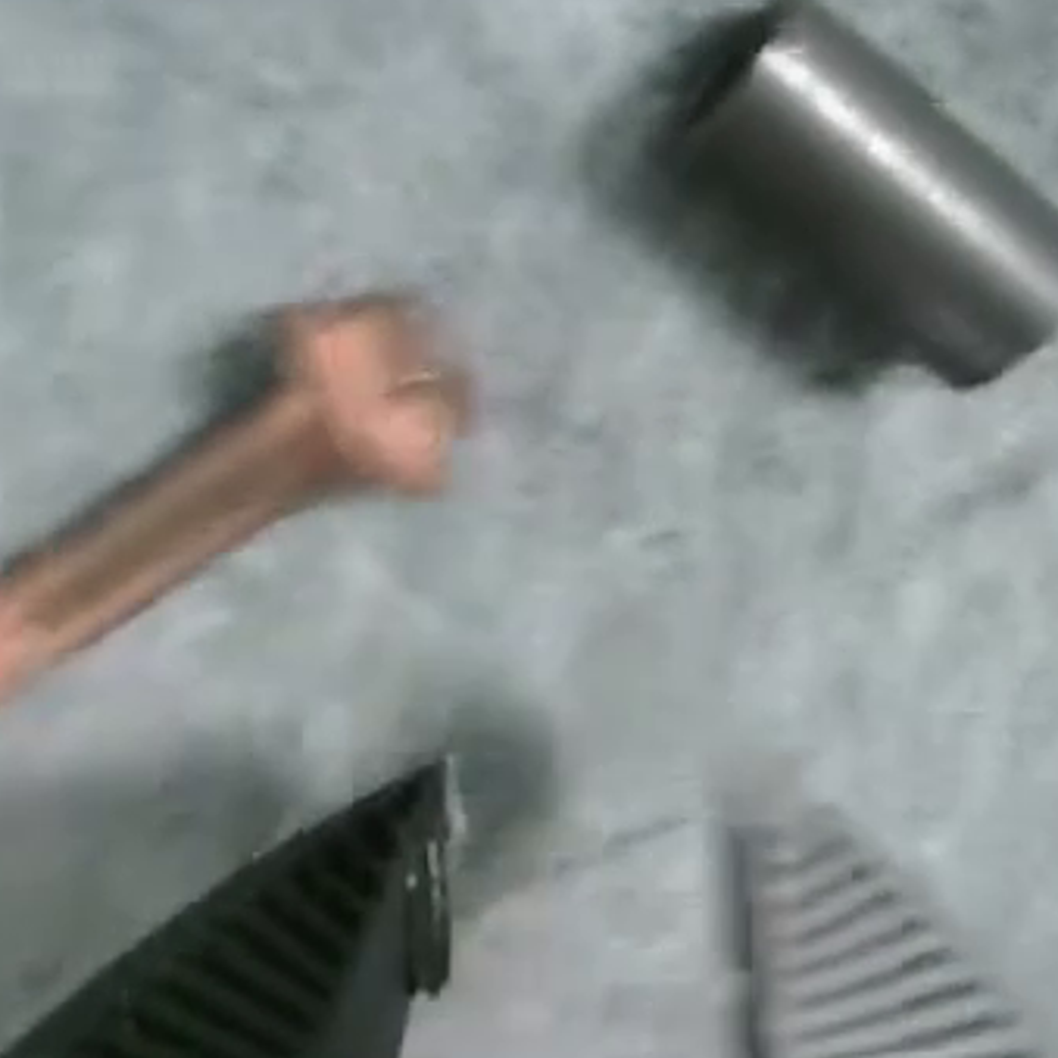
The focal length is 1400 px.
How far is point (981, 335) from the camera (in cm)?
12.1
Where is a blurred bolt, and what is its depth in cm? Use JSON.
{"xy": [101, 557], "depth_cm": 12.8}
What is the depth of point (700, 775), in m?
0.149
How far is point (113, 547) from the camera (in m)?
0.128
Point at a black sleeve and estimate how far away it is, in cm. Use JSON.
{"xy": [878, 185], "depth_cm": 11.4}
